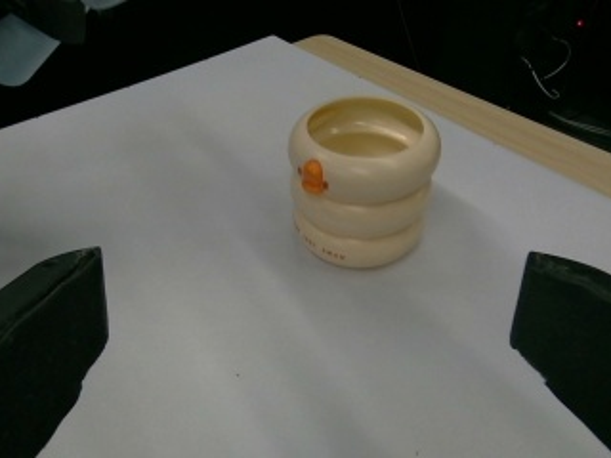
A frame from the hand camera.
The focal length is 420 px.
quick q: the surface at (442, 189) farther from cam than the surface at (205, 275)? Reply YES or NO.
YES

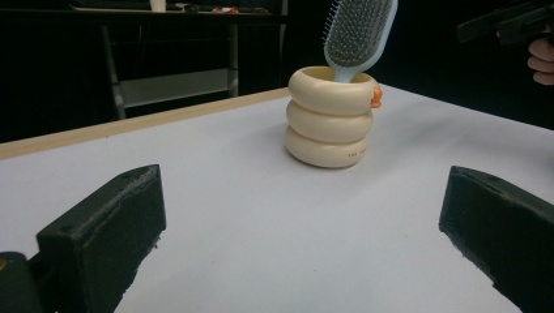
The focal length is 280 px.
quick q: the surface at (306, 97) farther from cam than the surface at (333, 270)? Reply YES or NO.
YES

